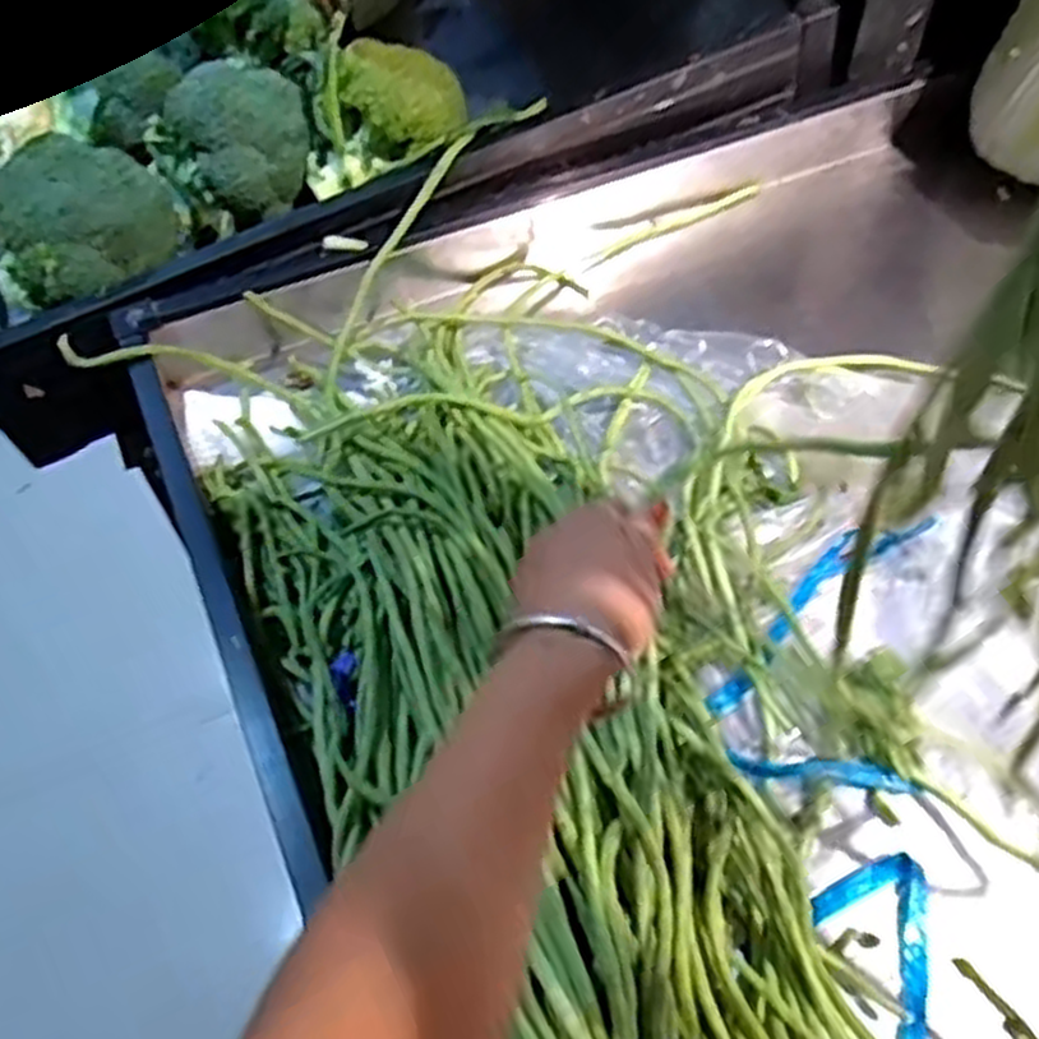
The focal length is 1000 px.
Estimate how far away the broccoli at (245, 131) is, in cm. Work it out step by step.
Edge pixels: (245, 66), (245, 220)
Physical span: about 13.0 cm
Apparent span = 220 - 66 = 154 px
Distance from the camera = focal length * physical span / apparent span = 1000 * 13.0 / 154 = 84.4 cm
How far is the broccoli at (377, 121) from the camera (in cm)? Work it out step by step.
Edge pixels: (339, 16), (337, 195)
Physical span: about 14.9 cm
Apparent span = sqrt((339 - 337)^2 + (195 - 16)^2) = 179 px
Distance from the camera = focal length * physical span / apparent span = 1000 * 14.9 / 179 = 83.2 cm
